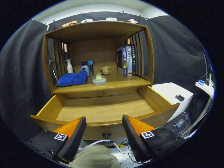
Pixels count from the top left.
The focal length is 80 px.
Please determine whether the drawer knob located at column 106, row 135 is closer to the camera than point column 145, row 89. Yes
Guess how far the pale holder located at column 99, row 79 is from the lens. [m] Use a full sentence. Seen from the camera, the pale holder located at column 99, row 79 lies at a depth of 0.403 m.
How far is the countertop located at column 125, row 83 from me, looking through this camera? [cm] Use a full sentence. The distance between the lens and the countertop located at column 125, row 83 is 41.2 cm.
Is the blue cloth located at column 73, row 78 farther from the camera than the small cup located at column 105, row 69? No
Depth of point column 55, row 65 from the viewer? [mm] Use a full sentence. The range from the camera to point column 55, row 65 is 361 mm.
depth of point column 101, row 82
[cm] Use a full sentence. The estimated depth of point column 101, row 82 from the camera is 40.2 cm.
